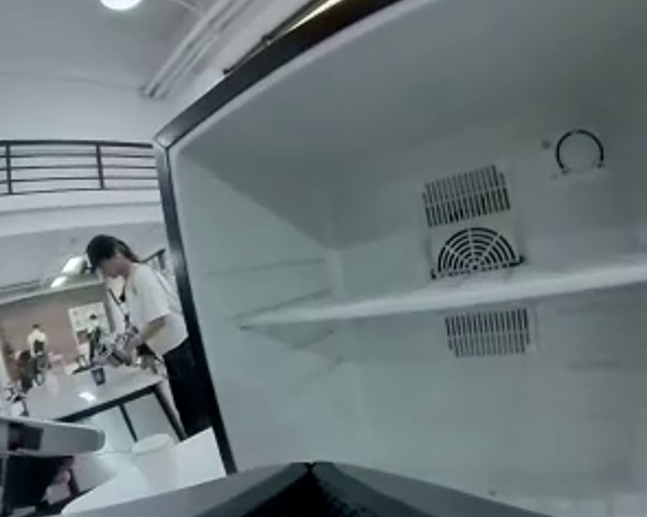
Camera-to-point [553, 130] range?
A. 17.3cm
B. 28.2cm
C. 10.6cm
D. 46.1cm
B. 28.2cm

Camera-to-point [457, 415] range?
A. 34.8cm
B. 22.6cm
A. 34.8cm

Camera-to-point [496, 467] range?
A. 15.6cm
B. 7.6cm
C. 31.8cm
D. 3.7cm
C. 31.8cm

